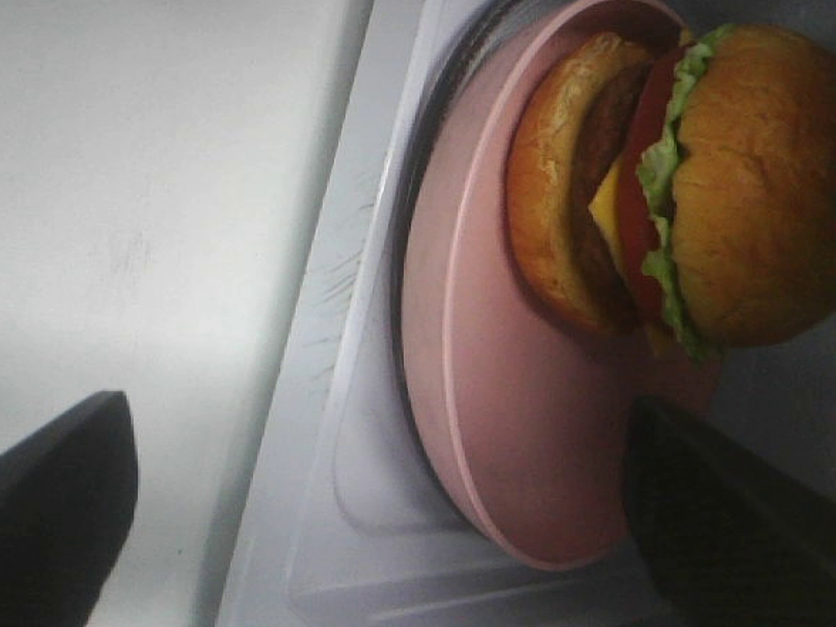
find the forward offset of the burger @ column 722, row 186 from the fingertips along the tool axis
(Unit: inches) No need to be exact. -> The burger @ column 722, row 186: 3in.
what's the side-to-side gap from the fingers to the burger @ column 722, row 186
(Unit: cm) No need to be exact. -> It's 10cm to the right.
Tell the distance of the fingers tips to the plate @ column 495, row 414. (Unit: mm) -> About 153mm straight-line.
